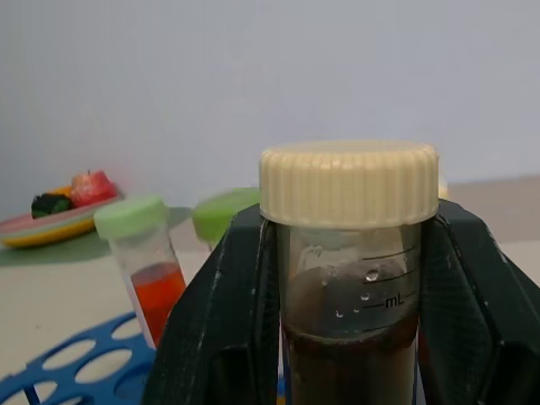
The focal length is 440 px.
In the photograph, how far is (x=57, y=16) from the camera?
0.781m

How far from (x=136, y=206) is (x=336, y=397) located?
0.159 metres

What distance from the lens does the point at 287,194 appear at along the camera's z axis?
75mm

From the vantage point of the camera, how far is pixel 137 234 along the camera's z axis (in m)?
0.220

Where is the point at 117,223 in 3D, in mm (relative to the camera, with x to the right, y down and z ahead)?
(-73, 10, 218)

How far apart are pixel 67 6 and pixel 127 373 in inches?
29.57

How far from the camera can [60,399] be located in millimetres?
208

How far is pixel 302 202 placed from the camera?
7.3 cm

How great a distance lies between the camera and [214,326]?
0.202 feet

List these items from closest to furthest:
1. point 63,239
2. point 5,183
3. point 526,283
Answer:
point 526,283, point 63,239, point 5,183

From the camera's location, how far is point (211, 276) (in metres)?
0.069

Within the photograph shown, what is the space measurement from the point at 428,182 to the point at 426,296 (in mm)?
22

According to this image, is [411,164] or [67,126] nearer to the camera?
[411,164]

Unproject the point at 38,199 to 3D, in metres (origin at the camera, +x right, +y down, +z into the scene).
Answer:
(-0.382, -0.006, 0.752)

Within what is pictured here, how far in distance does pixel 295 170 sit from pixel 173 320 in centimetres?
3.0

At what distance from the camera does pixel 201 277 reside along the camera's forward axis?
0.228ft

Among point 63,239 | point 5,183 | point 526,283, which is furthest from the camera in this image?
point 5,183

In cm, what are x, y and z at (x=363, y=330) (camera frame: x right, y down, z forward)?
(1.7, 2.3, 7.8)

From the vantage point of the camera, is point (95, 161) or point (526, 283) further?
point (95, 161)

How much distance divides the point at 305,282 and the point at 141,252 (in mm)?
160

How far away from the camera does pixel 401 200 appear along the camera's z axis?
0.233 feet

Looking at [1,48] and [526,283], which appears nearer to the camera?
[526,283]

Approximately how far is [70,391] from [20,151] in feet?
2.731
